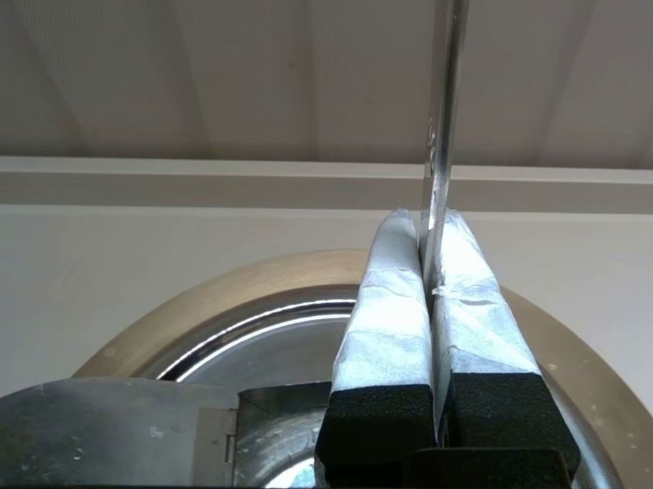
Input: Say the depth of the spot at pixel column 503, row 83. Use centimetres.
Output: 26.0cm
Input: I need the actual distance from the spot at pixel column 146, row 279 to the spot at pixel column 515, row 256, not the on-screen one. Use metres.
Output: 0.225m
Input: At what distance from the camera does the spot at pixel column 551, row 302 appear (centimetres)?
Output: 26.1cm
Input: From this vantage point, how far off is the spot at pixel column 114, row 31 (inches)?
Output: 10.4in
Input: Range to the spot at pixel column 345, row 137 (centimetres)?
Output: 30.0cm
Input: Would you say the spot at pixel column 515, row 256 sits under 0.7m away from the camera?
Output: yes
